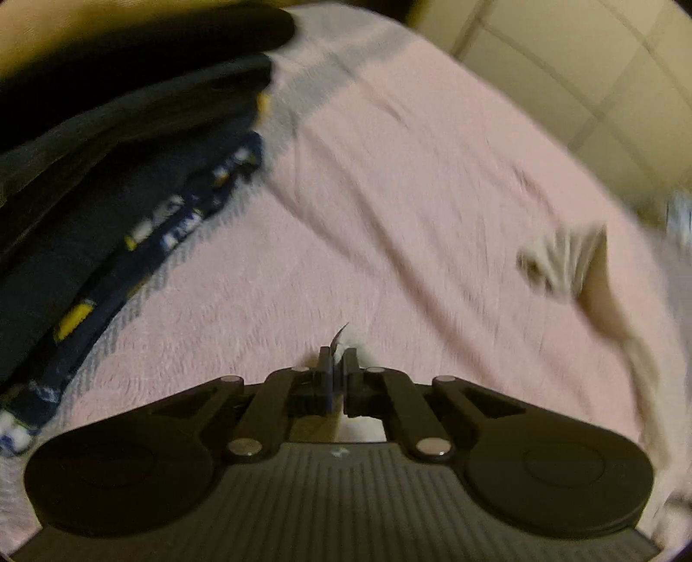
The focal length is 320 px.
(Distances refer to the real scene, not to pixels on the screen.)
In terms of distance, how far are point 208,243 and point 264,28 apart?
5.68 inches

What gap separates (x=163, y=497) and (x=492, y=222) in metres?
0.390

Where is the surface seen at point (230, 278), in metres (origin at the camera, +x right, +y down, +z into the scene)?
(-0.077, 0.001, 0.200)

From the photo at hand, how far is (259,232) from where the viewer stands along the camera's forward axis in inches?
9.14

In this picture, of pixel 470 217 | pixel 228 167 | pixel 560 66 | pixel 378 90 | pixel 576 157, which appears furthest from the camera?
pixel 576 157

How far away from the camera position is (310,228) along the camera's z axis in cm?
25.2

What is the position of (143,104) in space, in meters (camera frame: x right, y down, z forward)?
(-0.084, -0.071, 0.098)

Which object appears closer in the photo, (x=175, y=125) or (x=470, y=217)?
(x=175, y=125)

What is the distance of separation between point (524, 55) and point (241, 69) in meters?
1.901

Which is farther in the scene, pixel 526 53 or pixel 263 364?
pixel 526 53

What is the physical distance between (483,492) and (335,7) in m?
0.956

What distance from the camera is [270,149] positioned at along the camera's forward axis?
0.280 meters

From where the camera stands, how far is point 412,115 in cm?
42.4

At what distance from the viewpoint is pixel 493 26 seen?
1233 mm

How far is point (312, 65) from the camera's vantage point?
40.1 cm

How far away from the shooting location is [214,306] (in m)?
0.184

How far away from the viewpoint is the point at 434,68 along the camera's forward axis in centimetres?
59.4
